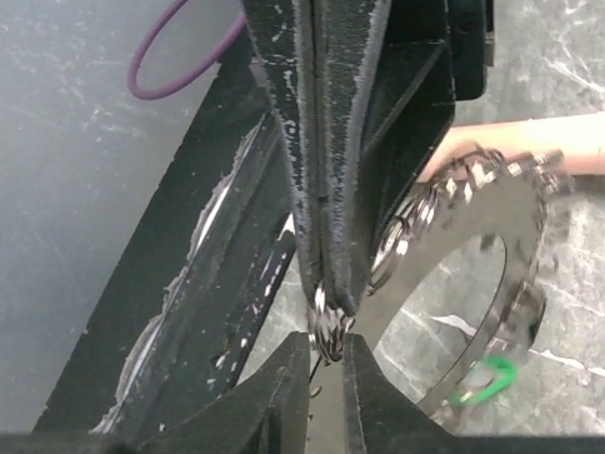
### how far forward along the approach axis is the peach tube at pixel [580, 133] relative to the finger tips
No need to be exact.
183 mm

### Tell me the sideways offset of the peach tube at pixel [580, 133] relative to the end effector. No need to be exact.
141 mm right

